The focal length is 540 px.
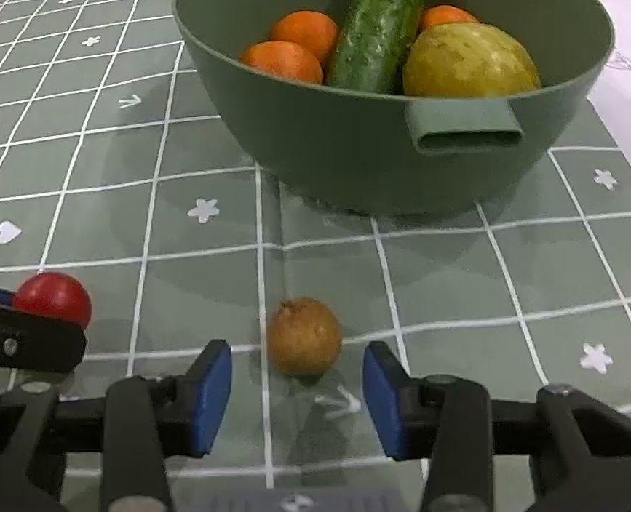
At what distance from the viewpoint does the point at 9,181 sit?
25.8 centimetres

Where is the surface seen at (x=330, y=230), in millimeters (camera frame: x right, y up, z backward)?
(6, 11, -229)

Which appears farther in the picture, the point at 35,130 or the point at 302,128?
the point at 35,130

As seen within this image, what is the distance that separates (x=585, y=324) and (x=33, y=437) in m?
0.194

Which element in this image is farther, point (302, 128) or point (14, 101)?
point (14, 101)

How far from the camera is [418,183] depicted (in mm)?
190

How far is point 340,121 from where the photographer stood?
0.166m

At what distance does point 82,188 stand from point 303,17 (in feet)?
0.472

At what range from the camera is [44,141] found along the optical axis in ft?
0.909

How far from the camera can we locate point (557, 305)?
20.2 cm

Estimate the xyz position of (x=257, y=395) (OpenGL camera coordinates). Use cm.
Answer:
(-2.0, -4.8, -18.3)

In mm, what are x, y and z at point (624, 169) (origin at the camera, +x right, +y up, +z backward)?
(163, 43, -252)

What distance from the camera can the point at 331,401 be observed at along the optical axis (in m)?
0.181

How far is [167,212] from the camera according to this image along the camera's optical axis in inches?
9.42

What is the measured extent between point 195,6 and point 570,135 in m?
0.205

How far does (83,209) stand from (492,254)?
186 mm

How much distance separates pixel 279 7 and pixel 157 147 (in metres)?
0.105

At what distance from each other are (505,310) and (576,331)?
30 millimetres

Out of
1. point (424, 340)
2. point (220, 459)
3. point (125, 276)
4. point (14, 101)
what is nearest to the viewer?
point (220, 459)

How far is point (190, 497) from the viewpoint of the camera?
0.523 ft

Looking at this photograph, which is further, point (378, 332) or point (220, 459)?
point (378, 332)

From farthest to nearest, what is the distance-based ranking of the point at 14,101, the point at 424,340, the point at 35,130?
the point at 14,101
the point at 35,130
the point at 424,340

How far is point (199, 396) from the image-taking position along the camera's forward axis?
0.097 m
